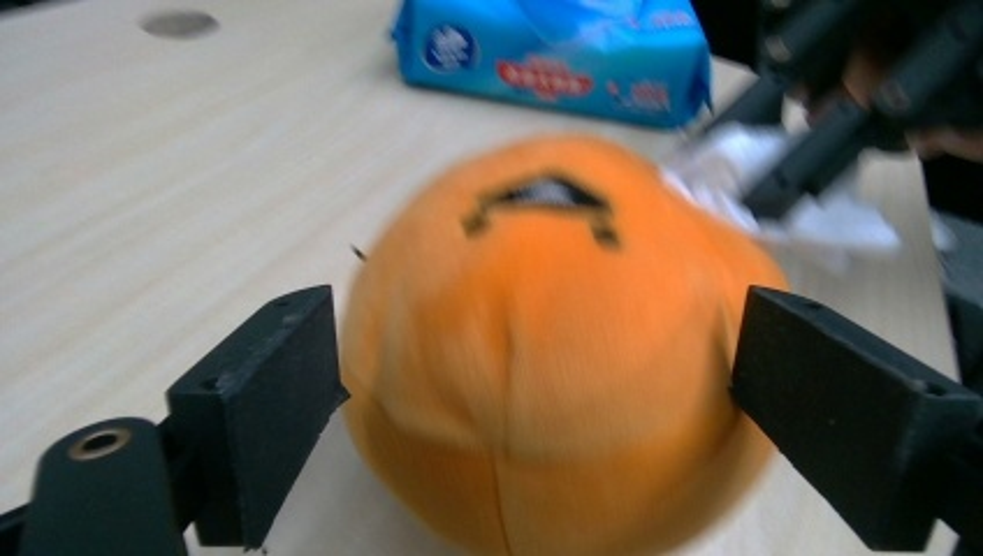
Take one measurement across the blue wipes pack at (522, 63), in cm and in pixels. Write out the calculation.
Physical size ≈ 19.5 cm
Edges: (399, 63), (708, 63)
Apparent size = 708 − 399 = 309 px
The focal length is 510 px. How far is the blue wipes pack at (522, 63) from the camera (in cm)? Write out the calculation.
Depth = focal length × physical size ÷ apparent size = 510 × 19.5 ÷ 309 = 32.2 cm
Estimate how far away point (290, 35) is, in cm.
37.2
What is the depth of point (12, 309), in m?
0.190
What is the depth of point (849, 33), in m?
0.159
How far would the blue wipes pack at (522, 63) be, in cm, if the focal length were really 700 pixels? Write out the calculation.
Depth = focal length × physical size ÷ apparent size = 700 × 19.5 ÷ 309 = 44.2 cm
